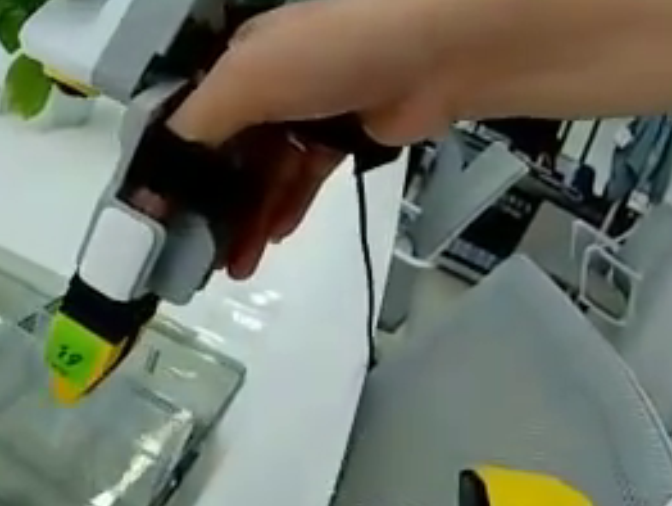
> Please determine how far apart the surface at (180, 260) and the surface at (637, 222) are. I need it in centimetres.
280.8 centimetres
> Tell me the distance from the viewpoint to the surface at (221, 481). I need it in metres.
0.276 metres
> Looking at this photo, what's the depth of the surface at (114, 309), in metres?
0.173 metres
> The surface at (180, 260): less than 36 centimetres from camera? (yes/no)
yes
